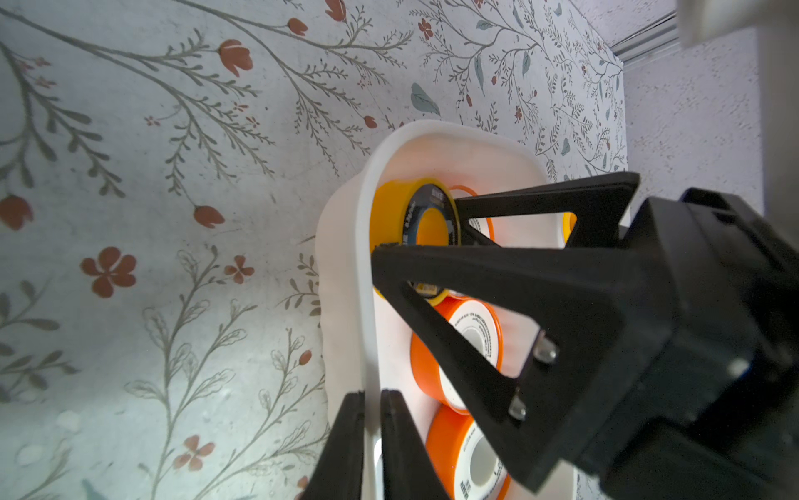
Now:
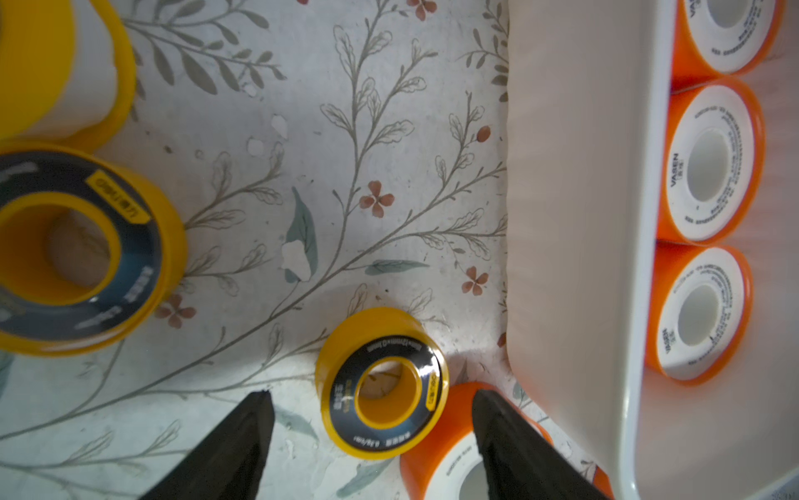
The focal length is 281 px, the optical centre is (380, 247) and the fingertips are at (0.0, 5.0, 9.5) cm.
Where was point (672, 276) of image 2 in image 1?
[461, 437]
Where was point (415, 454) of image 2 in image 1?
out of view
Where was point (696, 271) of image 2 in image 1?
[476, 430]
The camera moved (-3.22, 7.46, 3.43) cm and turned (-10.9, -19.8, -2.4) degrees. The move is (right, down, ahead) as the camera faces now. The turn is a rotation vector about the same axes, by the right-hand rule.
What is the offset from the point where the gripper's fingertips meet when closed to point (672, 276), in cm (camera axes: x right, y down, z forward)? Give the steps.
In image 1: (461, 437)
Lens distortion: small, but non-square pixels can throw off triangulation
Estimated depth ≈ 13.5 cm
Right of the camera ≈ 14.2 cm
Down from the camera ≈ 1.3 cm
Offset = (right, down, depth) − fingertips = (14.2, 1.3, 13.5) − (0.0, 5.0, 9.5) = (14.2, -3.7, 4.0) cm
Between the fingers? no
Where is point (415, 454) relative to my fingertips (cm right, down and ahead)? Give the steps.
In image 1: out of view, so can't triangulate
Estimated depth ≈ 12.5 cm
Right of the camera ≈ 1.6 cm
Down from the camera ≈ 8.6 cm
Offset = (right, down, depth) − fingertips = (1.6, 8.6, 12.5) − (0.0, 5.0, 9.5) = (1.6, 3.6, 3.0) cm
Between the fingers? no
